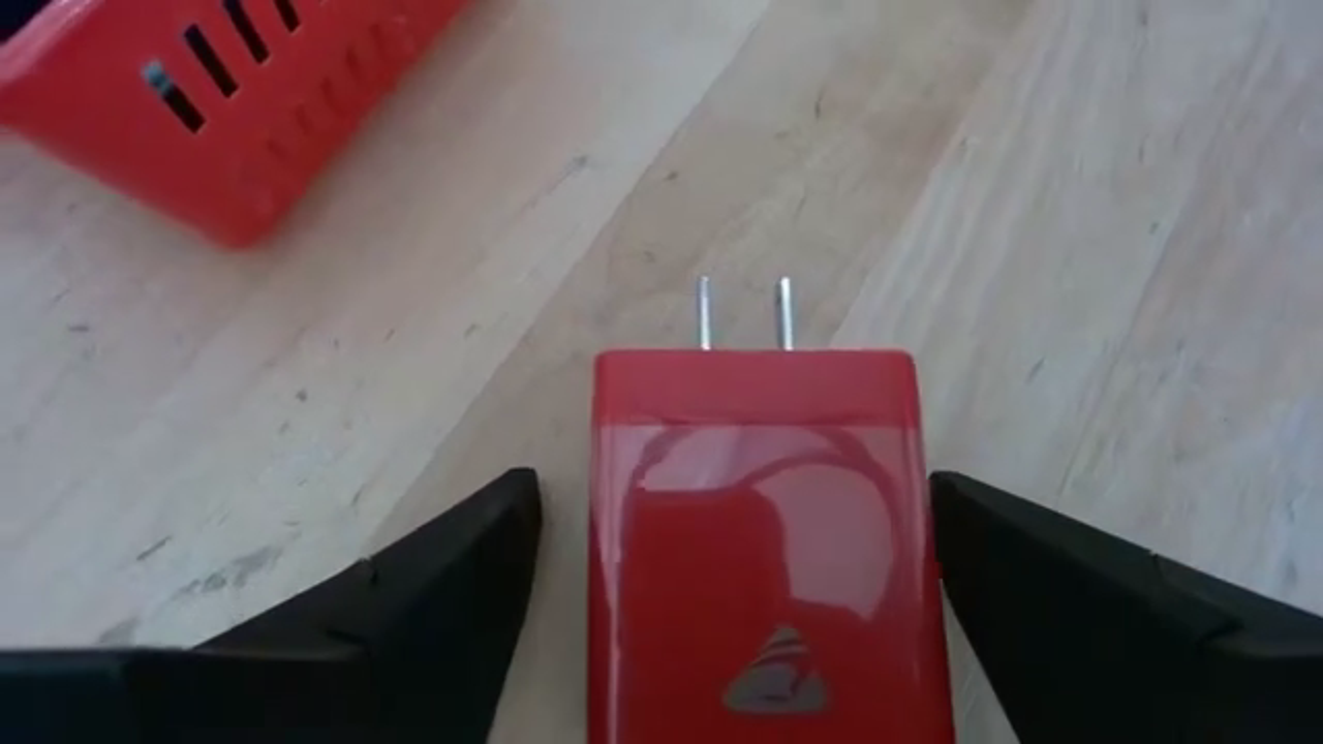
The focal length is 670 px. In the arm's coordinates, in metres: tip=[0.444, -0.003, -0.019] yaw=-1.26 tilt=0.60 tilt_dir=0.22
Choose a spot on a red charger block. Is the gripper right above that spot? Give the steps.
Red charger block: at (755, 542)
Spot straight below the gripper: (729, 495)
Error right in the picture ≈ 0.001 m
Error up in the picture ≈ -0.008 m
Picture right, in the arm's axes = (cos(yaw), sin(yaw)) = (cos(-1.26), sin(-1.26)) = (0.306, -0.952)
Picture up, in the arm's axes = (-sin(yaw), cos(yaw)) = (0.952, 0.306)
Move = error right × picture right + error up × picture up = 0.001 × (0.306, -0.952) + (-0.008) × (0.952, 0.306) = (-0.007, -0.003) m
Target = tip + move = (0.444, -0.003) + (-0.007, -0.003) = (0.437, -0.006) m
Distance to move = √((-0.007)² + (-0.003)²) = 0.008 m
Lined up (within 0.02 m)? 0.008 < 0.02, so yes
